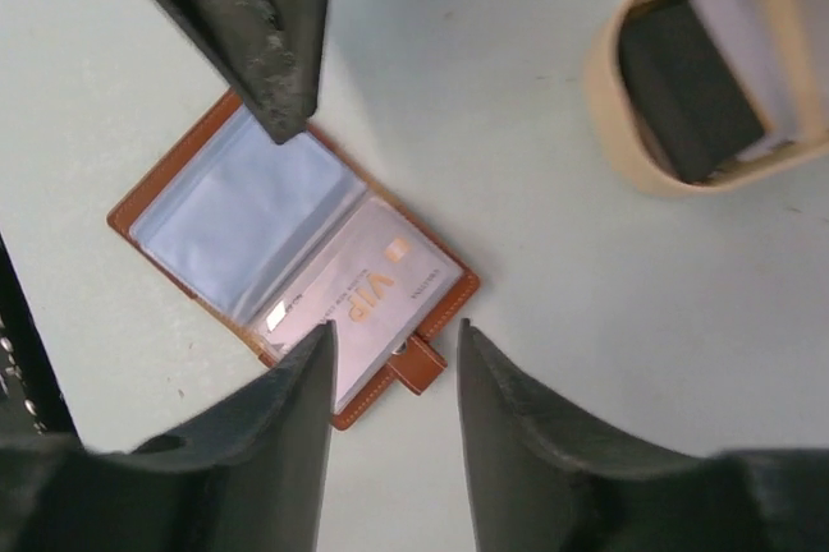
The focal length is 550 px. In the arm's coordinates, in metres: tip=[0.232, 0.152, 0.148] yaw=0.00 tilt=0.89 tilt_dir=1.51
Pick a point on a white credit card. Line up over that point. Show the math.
White credit card: pixel (379, 276)
Going straight down, the gripper lands at: (380, 308)
Offset right in the image: about 0.000 m
Offset up in the image: about 0.015 m
Image right, in the arm's axes = (cos(yaw), sin(yaw)) = (cos(0.00), sin(0.00)) = (1.000, 0.000)
Image up, in the arm's axes = (-sin(yaw), cos(yaw)) = (0.000, 1.000)
Move = offset right * image right + offset up * image up = 0.000 * (1.000, 0.000) + 0.015 * (0.000, 1.000) = (0.000, 0.015) m
Target = tip + move = (0.232, 0.152) + (0.000, 0.015) = (0.232, 0.167) m
Length of the move = sqrt(0.000^2 + 0.015^2) = 0.015 m
Lined up before the move (within 0.02 m)? 0.015 < 0.02, so yes
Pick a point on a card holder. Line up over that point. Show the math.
Card holder: pixel (232, 263)
Going straight down, the gripper lands at: (380, 308)
Offset right in the image: about -0.073 m
Offset up in the image: about 0.021 m
Image right, in the arm's axes = (cos(yaw), sin(yaw)) = (cos(0.00), sin(0.00)) = (1.000, 0.000)
Image up, in the arm's axes = (-sin(yaw), cos(yaw)) = (0.000, 1.000)
Move = offset right * image right + offset up * image up = -0.073 * (1.000, 0.000) + 0.021 * (0.000, 1.000) = (-0.073, 0.021) m
Target = tip + move = (0.232, 0.152) + (-0.073, 0.021) = (0.159, 0.173) m
Length of the move = sqrt((-0.073)^2 + 0.021^2) = 0.076 m
Lined up before the move (within 0.02 m)? 0.076 >= 0.02, so no
